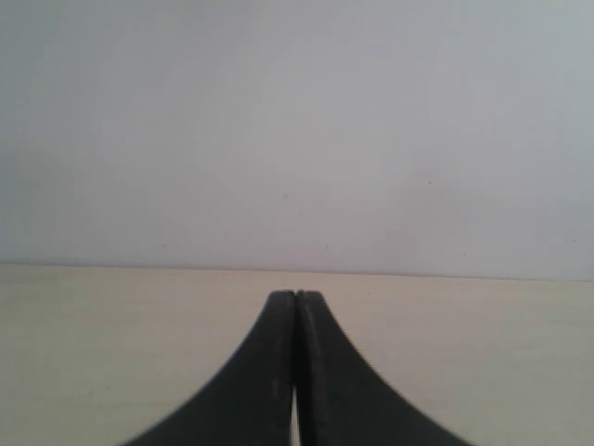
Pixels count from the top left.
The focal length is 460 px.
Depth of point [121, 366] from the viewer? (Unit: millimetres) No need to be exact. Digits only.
464
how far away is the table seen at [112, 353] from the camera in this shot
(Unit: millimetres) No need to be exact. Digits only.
482
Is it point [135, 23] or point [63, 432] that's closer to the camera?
point [63, 432]
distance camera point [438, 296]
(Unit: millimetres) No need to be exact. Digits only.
674
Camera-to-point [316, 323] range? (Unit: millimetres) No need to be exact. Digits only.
96
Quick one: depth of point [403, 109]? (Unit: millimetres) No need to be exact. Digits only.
630
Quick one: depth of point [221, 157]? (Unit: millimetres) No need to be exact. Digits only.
626
